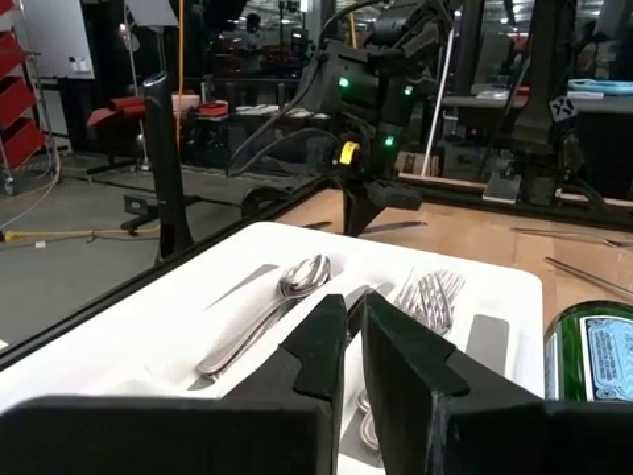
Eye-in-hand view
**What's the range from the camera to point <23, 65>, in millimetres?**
3630mm

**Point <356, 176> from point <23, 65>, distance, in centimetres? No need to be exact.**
431cm

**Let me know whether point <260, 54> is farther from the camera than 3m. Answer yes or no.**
yes

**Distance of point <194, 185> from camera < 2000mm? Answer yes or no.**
no

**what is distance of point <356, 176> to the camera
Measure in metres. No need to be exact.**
0.51m

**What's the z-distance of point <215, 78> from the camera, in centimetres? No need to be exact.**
274cm

